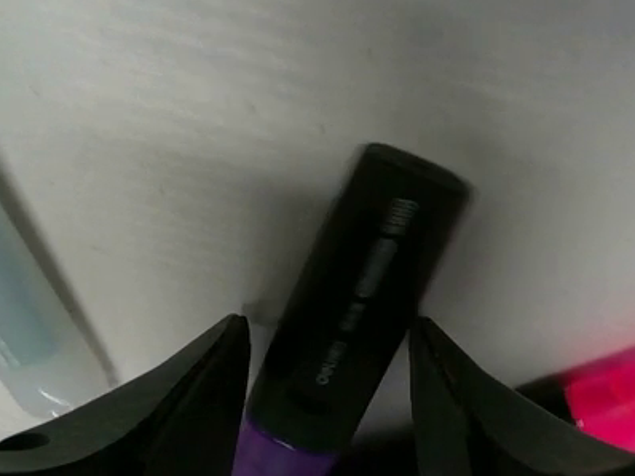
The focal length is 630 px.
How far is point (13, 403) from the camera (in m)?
0.17
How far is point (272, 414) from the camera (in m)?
0.15
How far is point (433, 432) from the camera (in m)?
0.11
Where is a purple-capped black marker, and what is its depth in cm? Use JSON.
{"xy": [388, 229], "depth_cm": 12.2}
